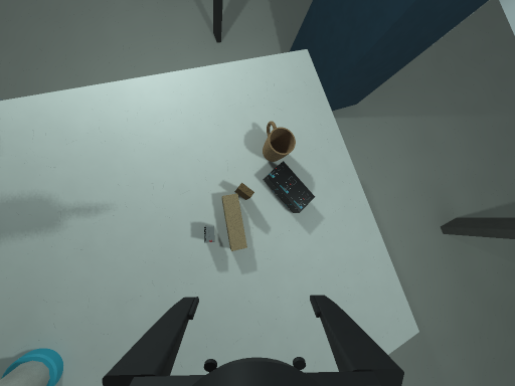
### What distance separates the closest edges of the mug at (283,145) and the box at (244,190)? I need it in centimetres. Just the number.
11.0

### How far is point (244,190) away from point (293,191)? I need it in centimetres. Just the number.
13.7

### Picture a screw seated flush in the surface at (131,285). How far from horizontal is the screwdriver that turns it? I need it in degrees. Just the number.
90

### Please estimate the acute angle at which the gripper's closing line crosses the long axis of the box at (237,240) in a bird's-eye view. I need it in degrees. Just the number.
80

